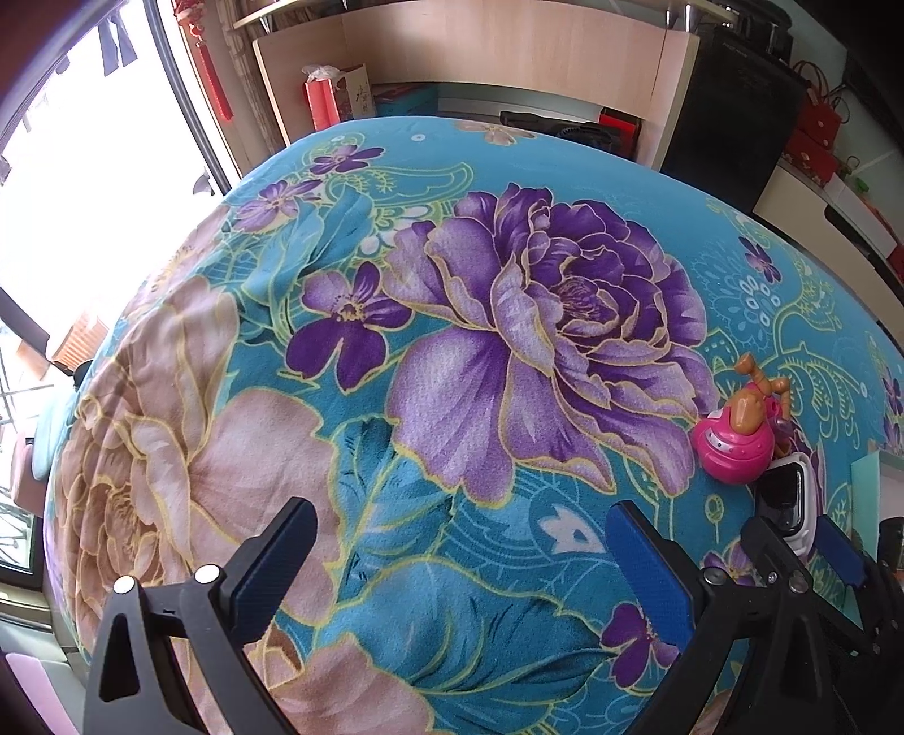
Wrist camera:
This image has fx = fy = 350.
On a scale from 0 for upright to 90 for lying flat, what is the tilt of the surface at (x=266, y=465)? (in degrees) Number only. 90
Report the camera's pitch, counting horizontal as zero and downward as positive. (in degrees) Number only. 61
